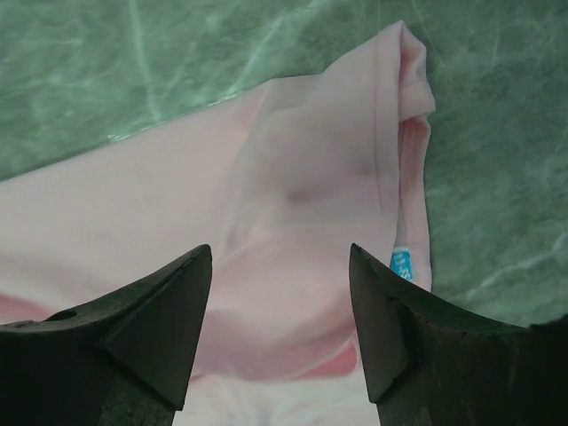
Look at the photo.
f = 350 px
Operator: Is the spot at pixel (472,248) in excess of 38 cm from the lens? Return a boolean.
Robot: false
Operator: Which one is more distant from the lens: the spot at pixel (505,369) or the spot at pixel (70,221)?
Robot: the spot at pixel (70,221)
Operator: Of the spot at pixel (25,218) and the spot at pixel (416,320), which one is farther from the camera?
Robot: the spot at pixel (25,218)
Operator: How far is the spot at pixel (443,274) from where the picture was taken (cm)?
Robot: approx. 20.5 cm
Operator: how far away is the spot at pixel (99,155) from the camera in this shot
(Unit: cm)
Robot: approx. 21.1 cm
Operator: Let me check the distance from the spot at pixel (25,218) to the spot at pixel (505,369). (Unit: cm)
Robot: approx. 28.5 cm
